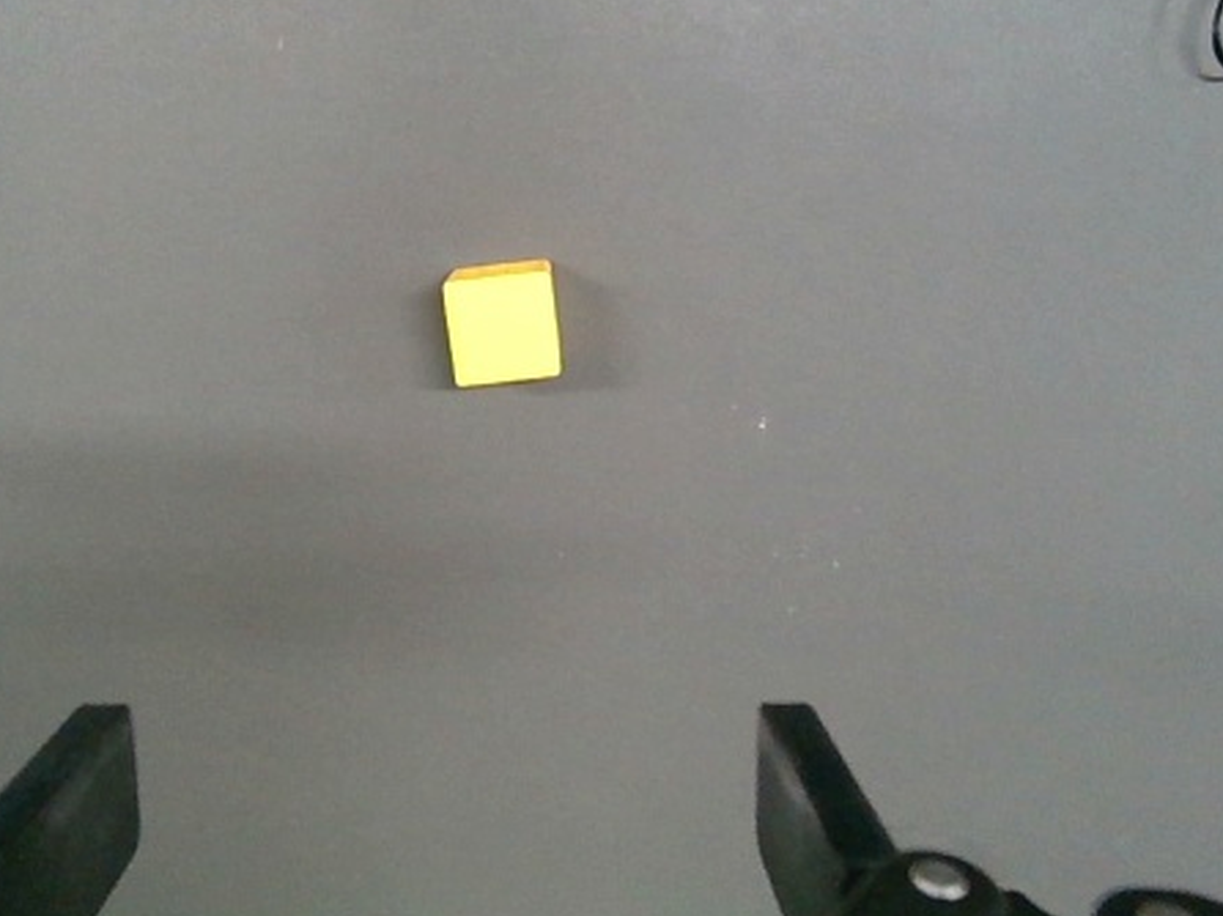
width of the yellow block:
2.1 inches
